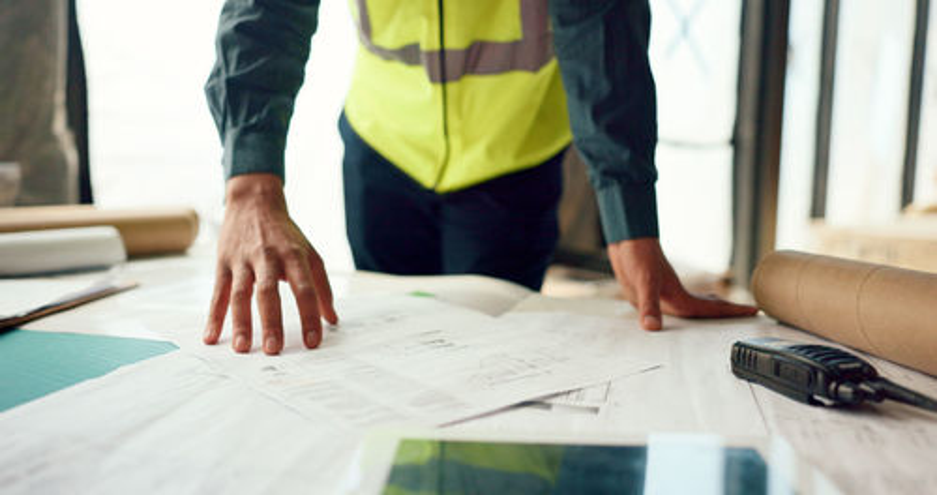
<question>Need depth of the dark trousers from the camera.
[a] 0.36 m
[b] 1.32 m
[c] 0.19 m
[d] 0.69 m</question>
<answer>b</answer>
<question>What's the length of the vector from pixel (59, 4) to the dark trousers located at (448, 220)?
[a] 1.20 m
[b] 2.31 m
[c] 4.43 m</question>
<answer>a</answer>
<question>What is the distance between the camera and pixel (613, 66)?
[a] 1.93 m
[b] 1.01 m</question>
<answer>b</answer>
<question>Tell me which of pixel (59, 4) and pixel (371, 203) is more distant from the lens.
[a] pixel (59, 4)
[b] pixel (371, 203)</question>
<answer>a</answer>
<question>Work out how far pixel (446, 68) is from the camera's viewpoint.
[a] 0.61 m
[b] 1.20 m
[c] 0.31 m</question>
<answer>b</answer>
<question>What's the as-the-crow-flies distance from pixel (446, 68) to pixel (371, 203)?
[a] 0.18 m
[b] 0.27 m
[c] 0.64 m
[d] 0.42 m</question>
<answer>b</answer>
